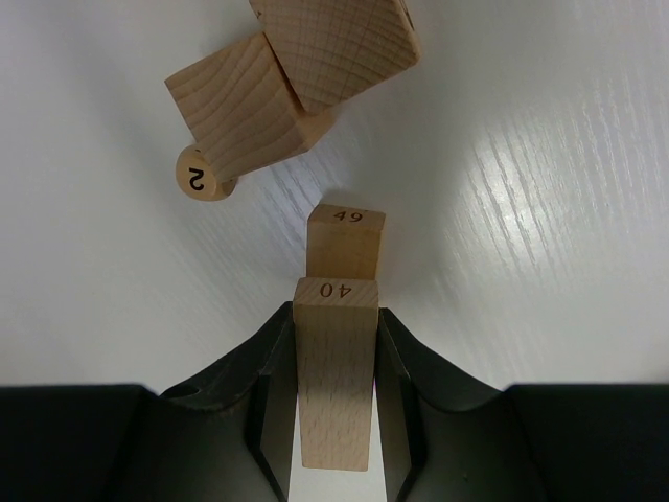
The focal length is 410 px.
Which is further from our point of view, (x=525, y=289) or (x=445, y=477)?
(x=525, y=289)

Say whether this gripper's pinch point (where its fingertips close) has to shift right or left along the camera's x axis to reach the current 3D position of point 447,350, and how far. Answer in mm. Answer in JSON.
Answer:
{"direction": "right", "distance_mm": 45}

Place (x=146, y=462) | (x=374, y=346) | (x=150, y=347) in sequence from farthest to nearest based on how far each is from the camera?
(x=150, y=347), (x=374, y=346), (x=146, y=462)

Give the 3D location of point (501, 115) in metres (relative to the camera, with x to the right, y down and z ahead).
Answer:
(0.046, -0.041, 0.119)

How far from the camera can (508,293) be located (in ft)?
0.480

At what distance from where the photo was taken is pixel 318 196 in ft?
0.466

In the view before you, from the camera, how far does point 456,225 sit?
0.138 metres

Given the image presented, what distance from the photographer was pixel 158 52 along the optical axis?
12.8 centimetres

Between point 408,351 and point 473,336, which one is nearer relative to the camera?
point 408,351

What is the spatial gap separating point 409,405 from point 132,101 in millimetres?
133

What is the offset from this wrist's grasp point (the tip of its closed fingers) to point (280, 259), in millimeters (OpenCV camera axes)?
(-21, -20, 9)

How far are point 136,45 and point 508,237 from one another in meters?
0.135

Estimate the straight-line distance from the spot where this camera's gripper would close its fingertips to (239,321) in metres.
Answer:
0.051

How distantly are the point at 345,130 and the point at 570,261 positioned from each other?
0.282 feet

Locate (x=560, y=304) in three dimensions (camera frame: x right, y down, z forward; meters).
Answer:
(0.077, 0.017, 0.144)

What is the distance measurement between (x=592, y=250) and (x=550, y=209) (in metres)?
0.021

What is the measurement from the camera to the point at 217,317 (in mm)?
178

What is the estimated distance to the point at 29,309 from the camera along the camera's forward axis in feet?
0.656

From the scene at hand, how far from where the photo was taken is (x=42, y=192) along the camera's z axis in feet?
0.537

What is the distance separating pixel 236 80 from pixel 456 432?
0.092 m

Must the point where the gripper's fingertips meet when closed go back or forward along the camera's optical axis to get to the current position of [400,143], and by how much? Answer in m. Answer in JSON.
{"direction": "back", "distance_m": 0.021}

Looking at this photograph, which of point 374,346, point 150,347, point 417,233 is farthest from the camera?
point 150,347

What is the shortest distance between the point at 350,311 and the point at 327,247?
0.079 ft

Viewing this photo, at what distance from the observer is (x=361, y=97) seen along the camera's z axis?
12.4 cm

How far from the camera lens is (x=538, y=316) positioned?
5.85 inches

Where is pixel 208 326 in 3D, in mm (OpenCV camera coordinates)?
(-59, 31, 182)

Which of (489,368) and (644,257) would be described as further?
(489,368)
